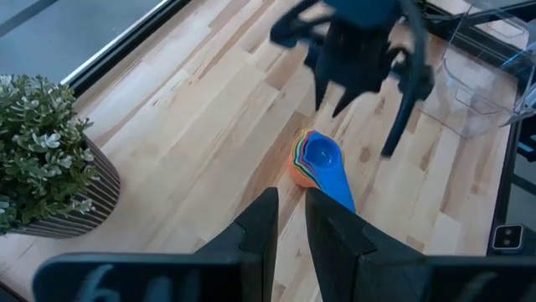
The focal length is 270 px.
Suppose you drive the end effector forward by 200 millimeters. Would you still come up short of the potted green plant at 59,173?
no

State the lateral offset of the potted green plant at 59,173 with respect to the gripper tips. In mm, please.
202 left

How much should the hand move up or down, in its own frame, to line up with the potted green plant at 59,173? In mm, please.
45 down

